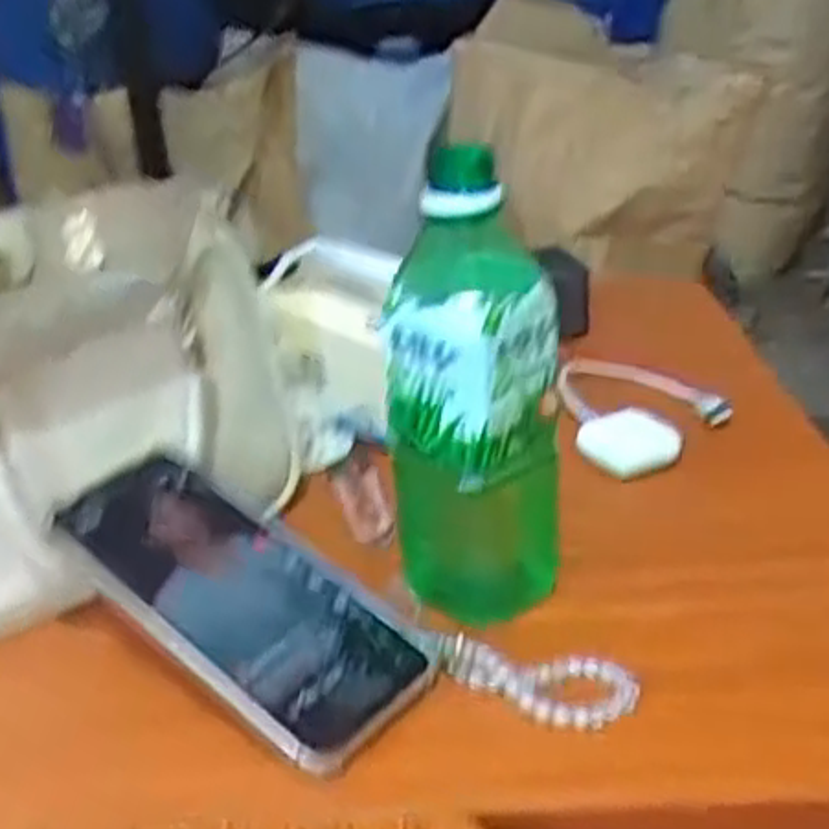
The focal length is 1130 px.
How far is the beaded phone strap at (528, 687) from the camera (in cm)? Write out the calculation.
Opposite edges: (442, 667), (638, 701)
Real size across the line of sight ≈ 8.0 cm
Size in pixels = sqrt((638 - 442)^2 + (701 - 667)^2) = 199 px
Depth = focal length * real size / size in pixels = 1130 * 8.0 / 199 = 45.4 cm
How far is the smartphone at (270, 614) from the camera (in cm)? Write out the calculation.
Opposite edges: (108, 479), (385, 726)
Real size across the line of sight ≈ 15.9 cm
Size in pixels = sqrt((385 - 108)^2 + (726 - 479)^2) = 371 px
Depth = focal length * real size / size in pixels = 1130 * 15.9 / 371 = 48.4 cm
